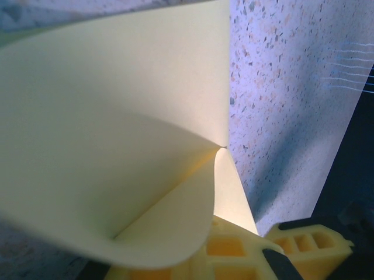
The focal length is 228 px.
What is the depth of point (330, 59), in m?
0.194
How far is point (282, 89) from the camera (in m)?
0.133
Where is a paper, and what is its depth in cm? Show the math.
Position in the image: (116, 146)
Edges: (104, 18), (133, 266)
Size in pixels = √((133 - 104)² + (266 - 18)²) = 250 px
Real size ≈ 5.9 cm
Distance = focal length × real size / size in pixels = 228 × 5.9 / 250 = 5.4 cm
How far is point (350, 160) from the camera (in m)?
0.578
